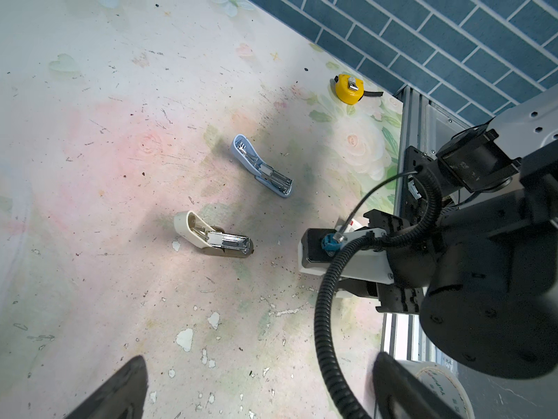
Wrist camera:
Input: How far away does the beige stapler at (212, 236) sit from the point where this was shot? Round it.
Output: 28 cm
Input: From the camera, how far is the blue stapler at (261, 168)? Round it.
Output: 35 cm
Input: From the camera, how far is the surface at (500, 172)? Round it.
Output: 35 cm
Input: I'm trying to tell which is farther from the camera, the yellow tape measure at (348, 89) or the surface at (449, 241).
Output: the yellow tape measure at (348, 89)
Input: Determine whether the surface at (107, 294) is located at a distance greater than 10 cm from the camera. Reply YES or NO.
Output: YES
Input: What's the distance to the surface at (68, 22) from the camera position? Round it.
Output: 35 cm
